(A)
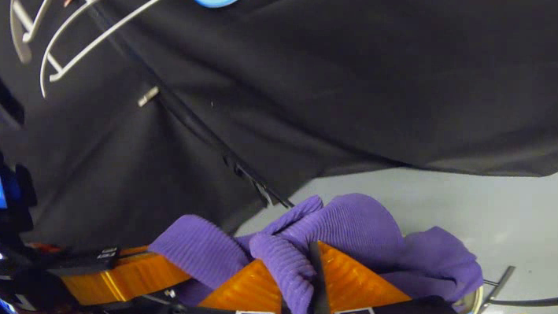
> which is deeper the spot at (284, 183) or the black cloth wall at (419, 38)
spot at (284, 183)
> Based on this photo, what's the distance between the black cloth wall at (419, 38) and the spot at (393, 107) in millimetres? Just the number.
274
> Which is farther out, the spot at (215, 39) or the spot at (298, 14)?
spot at (215, 39)
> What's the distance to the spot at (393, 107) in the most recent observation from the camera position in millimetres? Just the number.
698
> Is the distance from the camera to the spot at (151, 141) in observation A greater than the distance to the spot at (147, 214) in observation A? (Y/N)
N
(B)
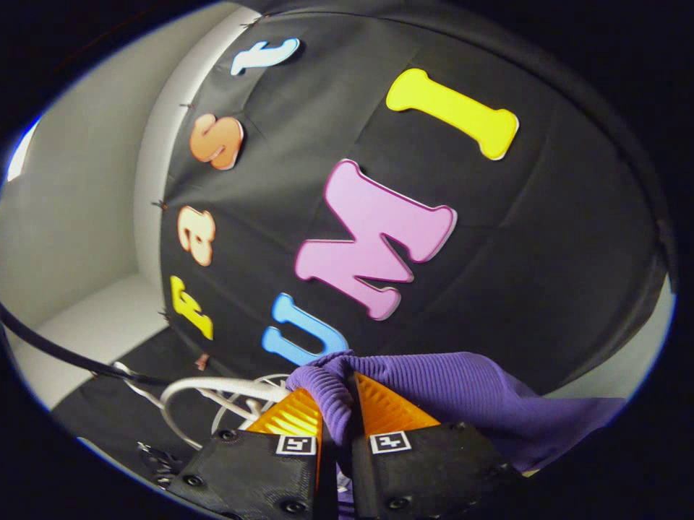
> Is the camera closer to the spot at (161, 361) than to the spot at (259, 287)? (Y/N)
N
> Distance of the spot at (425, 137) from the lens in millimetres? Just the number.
384
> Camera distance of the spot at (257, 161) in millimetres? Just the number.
543
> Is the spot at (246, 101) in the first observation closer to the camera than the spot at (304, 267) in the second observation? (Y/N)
N
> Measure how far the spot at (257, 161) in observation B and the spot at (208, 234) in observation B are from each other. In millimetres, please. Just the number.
343
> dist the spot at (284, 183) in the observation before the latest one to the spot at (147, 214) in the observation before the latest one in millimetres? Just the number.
745
